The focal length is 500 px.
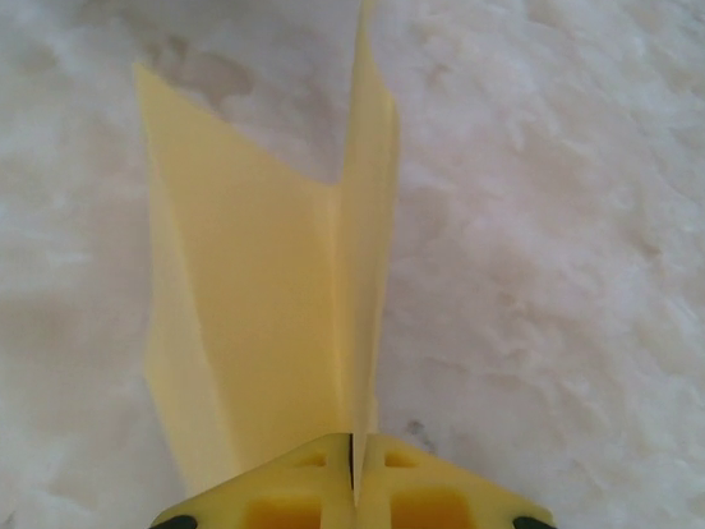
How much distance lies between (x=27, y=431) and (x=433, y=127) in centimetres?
19.2

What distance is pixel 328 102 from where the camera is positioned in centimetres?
21.7

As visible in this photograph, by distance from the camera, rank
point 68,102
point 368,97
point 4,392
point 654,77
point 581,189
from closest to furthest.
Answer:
point 4,392 → point 68,102 → point 368,97 → point 581,189 → point 654,77

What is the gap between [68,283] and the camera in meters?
0.160

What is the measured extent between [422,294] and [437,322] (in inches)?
0.49

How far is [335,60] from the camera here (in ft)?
0.743

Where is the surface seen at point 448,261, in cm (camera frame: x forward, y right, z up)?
(20.7, 4.0, 0.1)

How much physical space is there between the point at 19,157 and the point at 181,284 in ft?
0.232

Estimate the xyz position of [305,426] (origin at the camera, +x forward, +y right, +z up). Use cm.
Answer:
(16.2, -1.5, -5.2)

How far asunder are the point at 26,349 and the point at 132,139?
81mm

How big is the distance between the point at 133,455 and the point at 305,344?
6.3 cm

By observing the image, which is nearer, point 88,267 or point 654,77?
point 88,267

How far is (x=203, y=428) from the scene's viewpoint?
6.03 inches

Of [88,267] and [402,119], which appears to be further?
[402,119]

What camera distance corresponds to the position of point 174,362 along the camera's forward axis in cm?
15.9

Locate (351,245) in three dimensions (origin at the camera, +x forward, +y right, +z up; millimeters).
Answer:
(191, 0, 7)

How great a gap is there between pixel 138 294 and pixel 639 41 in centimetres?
31.7

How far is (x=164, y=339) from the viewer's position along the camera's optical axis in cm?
16.2

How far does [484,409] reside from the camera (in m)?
0.188

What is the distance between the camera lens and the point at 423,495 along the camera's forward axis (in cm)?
6.9

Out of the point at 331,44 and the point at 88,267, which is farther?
the point at 331,44

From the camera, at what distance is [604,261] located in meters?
0.232

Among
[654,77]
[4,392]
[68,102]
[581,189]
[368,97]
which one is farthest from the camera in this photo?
[654,77]
